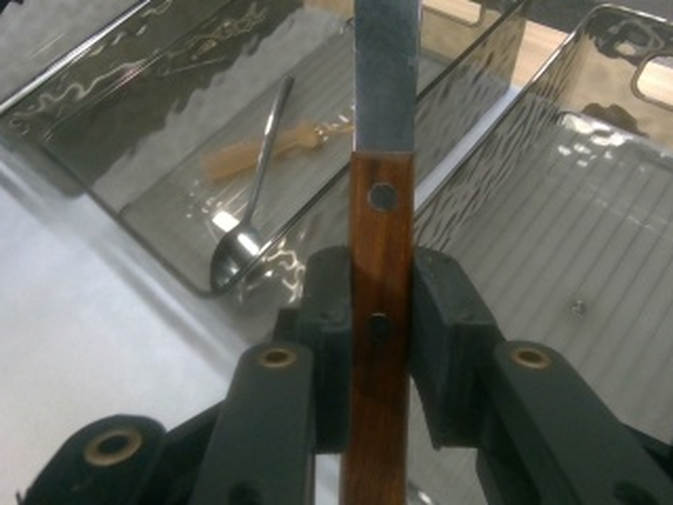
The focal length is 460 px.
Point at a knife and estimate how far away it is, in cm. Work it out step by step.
Location: (377, 381)
Edges: (352, 251), (411, 253)
Size in the image = √((411 − 352)² + (253 − 251)²) = 59 px
Physical size ≈ 1.1 cm
Distance = focal length × physical size / size in the image = 460 × 1.1 / 59 = 8.6 cm
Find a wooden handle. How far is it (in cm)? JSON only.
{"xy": [373, 461], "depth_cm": 8.8}
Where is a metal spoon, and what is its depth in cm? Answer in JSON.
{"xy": [238, 249], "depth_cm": 28.3}
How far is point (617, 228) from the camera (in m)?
0.27
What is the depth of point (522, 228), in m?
0.27
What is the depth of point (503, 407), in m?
0.06
